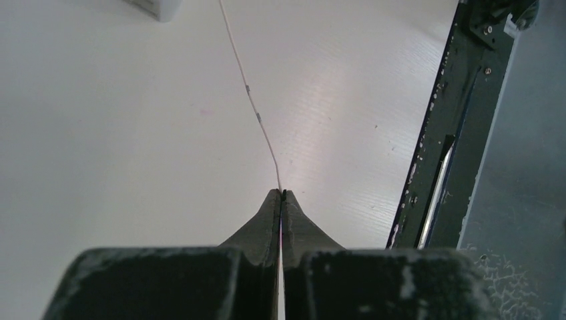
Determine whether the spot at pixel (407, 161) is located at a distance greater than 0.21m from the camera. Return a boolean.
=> true
